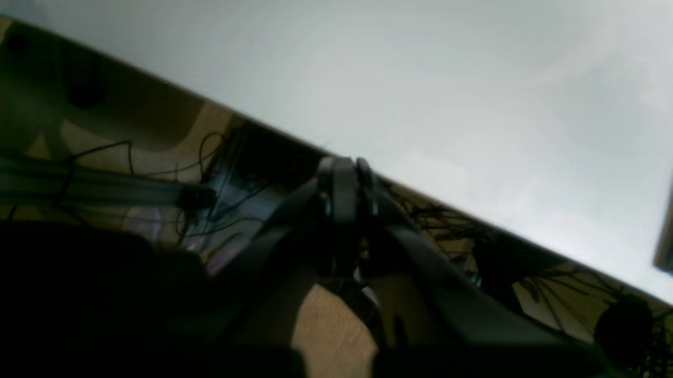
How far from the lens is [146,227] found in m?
0.886

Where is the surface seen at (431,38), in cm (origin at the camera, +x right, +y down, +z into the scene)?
(6.0, -10.4, 19.1)

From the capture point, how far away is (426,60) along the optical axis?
19.0cm

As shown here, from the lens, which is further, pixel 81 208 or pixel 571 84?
pixel 81 208

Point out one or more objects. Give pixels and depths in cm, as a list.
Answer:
- bench [420,79]: 18.9 cm

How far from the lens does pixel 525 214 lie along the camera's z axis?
0.180 meters

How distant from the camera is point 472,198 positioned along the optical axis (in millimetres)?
182

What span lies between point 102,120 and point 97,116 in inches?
0.91

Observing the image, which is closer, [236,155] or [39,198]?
[39,198]

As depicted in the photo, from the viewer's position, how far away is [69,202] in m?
0.424

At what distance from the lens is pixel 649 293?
0.174m

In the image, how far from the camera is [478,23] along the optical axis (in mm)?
190

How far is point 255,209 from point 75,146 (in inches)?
25.57

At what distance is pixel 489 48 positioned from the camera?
189 mm

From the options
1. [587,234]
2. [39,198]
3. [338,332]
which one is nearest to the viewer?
[587,234]

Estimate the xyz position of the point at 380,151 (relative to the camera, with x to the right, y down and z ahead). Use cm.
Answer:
(2.5, -2.7, 18.6)

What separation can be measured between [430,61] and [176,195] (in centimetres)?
68.1

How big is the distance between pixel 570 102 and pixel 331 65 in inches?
6.21
